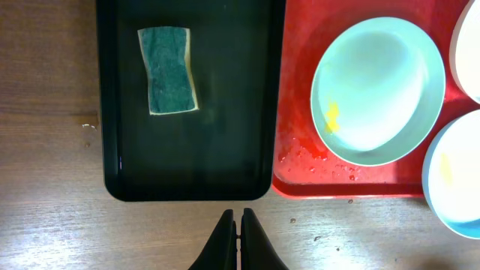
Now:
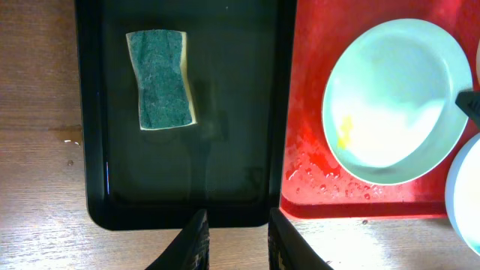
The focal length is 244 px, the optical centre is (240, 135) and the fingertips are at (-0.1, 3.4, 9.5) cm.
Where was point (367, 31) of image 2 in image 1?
[350, 28]
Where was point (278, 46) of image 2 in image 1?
[270, 41]
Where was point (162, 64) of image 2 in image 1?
[169, 56]
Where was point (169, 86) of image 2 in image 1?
[175, 76]
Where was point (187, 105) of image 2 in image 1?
[190, 92]
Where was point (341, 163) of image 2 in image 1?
[328, 147]
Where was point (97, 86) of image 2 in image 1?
[112, 76]
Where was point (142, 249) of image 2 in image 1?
[150, 223]
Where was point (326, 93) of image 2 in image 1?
[314, 83]
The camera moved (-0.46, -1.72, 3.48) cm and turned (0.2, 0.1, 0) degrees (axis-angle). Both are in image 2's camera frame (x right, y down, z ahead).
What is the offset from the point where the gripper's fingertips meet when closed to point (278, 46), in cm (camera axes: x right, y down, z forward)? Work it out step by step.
Match in image 1: (270, 41)
Lens distortion: small
With the camera's turn undone = (270, 41) rotated by (-0.2, -0.1, 0) degrees = (270, 42)
Shift in x = 270 - 278 = -8 px, too small to triangulate
Depth by eye ~ 25.5 cm
Right of the camera = (x - centre x) * depth / focal length = (278 - 240) * 25.5 / 244 = 4.0 cm
Down from the camera = (y - centre y) * depth / focal length = (46 - 135) * 25.5 / 244 = -9.3 cm
Offset = (right, down, depth) - fingertips = (4.0, -9.3, 25.5) - (-0.1, 3.4, 9.5) = (4.1, -12.7, 16.0) cm
Between the fingers? no
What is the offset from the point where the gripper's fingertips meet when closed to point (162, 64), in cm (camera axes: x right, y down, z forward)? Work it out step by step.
Match in image 1: (169, 56)
Lens distortion: small
With the camera's turn undone = (169, 56) rotated by (-0.2, -0.1, 0) degrees = (169, 57)
Shift in x = 169 - 162 = 7 px, too small to triangulate
Depth by eye ~ 22.4 cm
Right of the camera = (x - centre x) * depth / focal length = (162 - 240) * 22.4 / 244 = -7.2 cm
Down from the camera = (y - centre y) * depth / focal length = (64 - 135) * 22.4 / 244 = -6.5 cm
Offset = (right, down, depth) - fingertips = (-7.2, -6.5, 22.4) - (-0.1, 3.4, 9.5) = (-7.1, -9.9, 12.9) cm
Between the fingers? no
